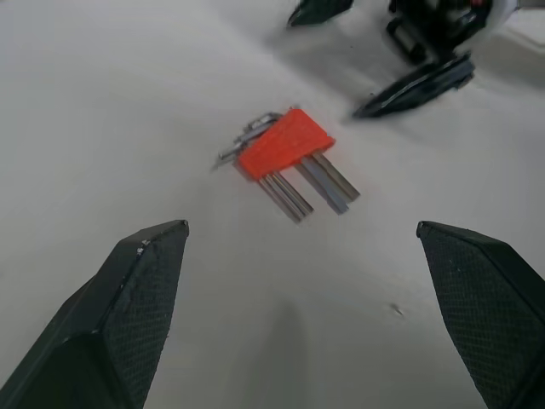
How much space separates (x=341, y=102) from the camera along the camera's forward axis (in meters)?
0.204

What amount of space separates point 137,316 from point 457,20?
0.230m

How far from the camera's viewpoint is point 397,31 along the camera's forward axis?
231 millimetres

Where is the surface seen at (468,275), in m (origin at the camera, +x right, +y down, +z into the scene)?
(0.044, 0.016, 0.076)

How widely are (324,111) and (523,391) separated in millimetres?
166

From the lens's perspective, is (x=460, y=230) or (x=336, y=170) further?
(x=336, y=170)

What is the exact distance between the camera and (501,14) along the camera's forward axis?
19.5 centimetres

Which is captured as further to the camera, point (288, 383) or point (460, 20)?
point (460, 20)

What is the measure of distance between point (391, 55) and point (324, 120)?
8.7 cm

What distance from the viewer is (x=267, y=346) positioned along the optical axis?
12.6cm

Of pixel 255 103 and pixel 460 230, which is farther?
pixel 255 103

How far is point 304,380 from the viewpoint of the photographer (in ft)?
0.403

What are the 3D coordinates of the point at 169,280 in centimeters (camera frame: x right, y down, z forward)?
(-2.6, 1.8, 8.4)

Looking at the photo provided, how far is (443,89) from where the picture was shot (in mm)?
203

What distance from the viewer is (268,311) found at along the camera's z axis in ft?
0.439

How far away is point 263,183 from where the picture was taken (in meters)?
0.168

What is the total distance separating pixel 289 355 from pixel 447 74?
18.0 cm
